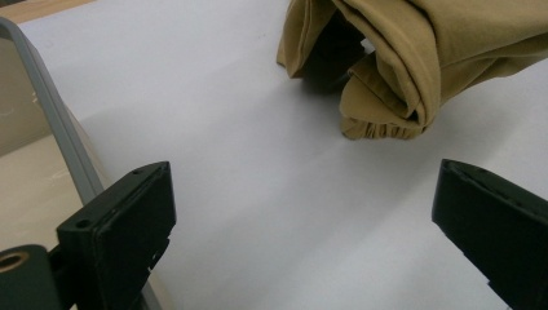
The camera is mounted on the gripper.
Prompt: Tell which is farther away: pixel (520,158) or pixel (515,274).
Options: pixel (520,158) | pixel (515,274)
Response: pixel (520,158)

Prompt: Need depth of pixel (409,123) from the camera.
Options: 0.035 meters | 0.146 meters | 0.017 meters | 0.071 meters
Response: 0.146 meters

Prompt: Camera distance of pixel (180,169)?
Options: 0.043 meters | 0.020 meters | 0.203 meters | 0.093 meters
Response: 0.203 meters

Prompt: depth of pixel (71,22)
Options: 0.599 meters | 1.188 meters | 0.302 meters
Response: 0.302 meters

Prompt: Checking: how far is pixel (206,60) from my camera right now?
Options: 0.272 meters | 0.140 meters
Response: 0.272 meters

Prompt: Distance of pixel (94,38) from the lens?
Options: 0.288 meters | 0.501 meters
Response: 0.288 meters

